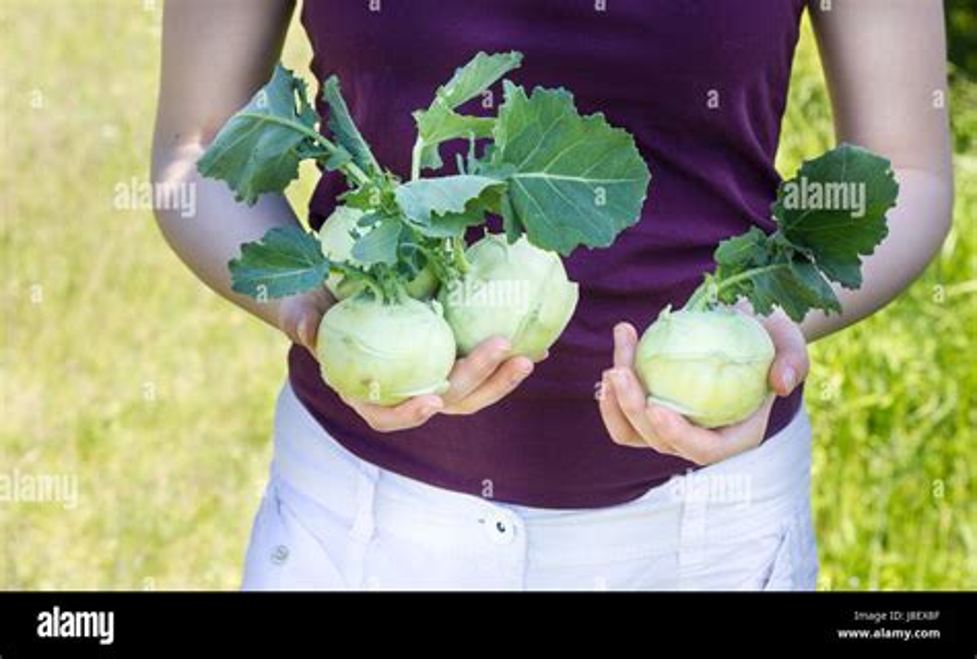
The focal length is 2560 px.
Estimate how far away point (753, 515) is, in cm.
158.0
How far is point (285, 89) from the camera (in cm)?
141.1
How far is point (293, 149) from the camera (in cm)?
140.8
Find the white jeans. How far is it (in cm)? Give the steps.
Pixel: (524, 542)
Endpoints: (256, 522), (813, 534)
Span in the image = sqrt((813 - 256)**2 + (534 - 522)**2) = 557 px
True span ~ 34.1 cm
Distance = focal length * true span / span in the image = 2560 * 34.1 / 557 = 156.7 cm
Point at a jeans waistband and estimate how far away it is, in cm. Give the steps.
Pixel: (549, 532)
Endpoints: (273, 474), (800, 507)
Span in the image = sqrt((800 - 273)**2 + (507 - 474)**2) = 528 px
True span ~ 32.4 cm
Distance = focal length * true span / span in the image = 2560 * 32.4 / 528 = 157.1 cm
